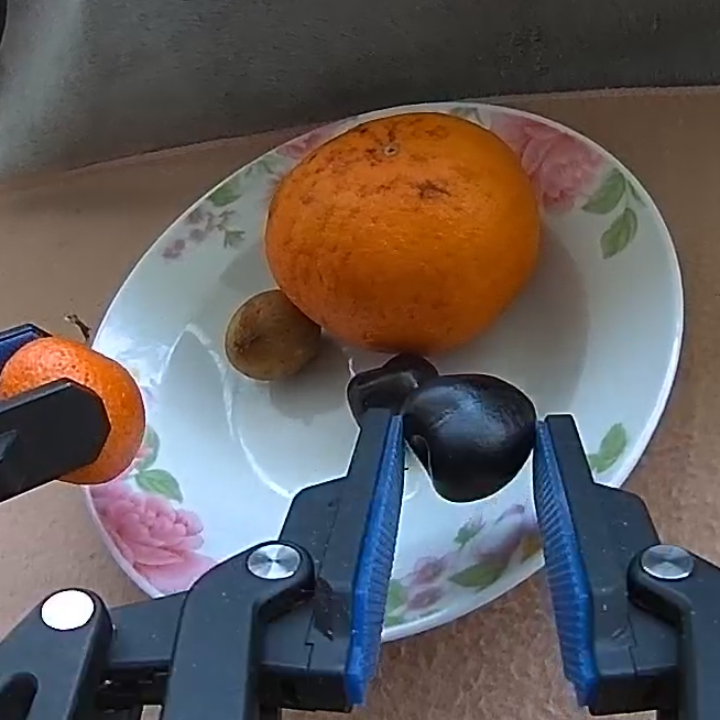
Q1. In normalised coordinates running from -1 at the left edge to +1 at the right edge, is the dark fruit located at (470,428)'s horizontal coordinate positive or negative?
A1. Positive

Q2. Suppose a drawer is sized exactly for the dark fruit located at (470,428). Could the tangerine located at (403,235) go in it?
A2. No

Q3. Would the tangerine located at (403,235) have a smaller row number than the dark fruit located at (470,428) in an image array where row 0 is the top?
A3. Yes

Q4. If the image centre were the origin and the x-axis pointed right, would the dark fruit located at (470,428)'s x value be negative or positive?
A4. Positive

